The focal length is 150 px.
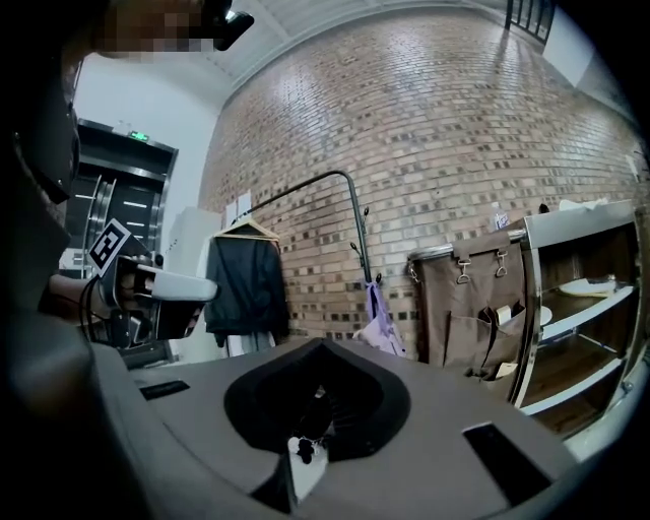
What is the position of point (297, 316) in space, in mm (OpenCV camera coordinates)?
(-201, 412, 1062)

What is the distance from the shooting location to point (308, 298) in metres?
1.023

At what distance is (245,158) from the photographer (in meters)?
1.490

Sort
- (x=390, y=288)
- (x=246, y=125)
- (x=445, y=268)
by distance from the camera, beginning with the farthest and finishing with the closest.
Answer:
(x=246, y=125), (x=390, y=288), (x=445, y=268)

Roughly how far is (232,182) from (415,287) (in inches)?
82.51

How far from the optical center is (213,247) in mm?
862

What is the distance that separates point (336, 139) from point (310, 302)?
3.929 ft

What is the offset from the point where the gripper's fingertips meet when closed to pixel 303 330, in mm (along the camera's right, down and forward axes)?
(-148, 457, 930)

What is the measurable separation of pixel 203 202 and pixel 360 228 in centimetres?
254.8

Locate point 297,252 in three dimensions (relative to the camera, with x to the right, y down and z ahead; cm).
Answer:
(-19.8, -5.0, 107.9)

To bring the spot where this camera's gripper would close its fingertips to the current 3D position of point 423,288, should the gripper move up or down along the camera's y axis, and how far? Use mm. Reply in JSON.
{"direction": "down", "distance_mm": 38}

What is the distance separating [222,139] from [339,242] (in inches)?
111.28

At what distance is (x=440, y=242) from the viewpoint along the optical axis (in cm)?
68.4

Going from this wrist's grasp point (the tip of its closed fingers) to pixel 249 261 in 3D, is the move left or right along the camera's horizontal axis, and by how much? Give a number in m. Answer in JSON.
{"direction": "left", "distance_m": 0.498}

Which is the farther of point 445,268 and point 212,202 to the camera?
point 212,202

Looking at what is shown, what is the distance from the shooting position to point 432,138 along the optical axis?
685 mm

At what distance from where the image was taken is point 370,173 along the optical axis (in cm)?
86.1

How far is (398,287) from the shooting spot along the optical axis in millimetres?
772

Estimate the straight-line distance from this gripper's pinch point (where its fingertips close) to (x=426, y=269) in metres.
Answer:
0.424

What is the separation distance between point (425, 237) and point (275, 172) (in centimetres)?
127.2

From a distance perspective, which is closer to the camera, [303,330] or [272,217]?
[303,330]

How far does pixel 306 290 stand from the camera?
3.393 feet

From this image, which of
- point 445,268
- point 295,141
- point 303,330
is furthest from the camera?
point 295,141

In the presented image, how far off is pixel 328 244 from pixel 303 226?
23.9 centimetres

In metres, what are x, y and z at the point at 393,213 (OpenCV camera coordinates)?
(0.383, -0.255, 0.797)

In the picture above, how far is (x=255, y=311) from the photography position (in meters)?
0.933

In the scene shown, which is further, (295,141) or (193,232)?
(193,232)
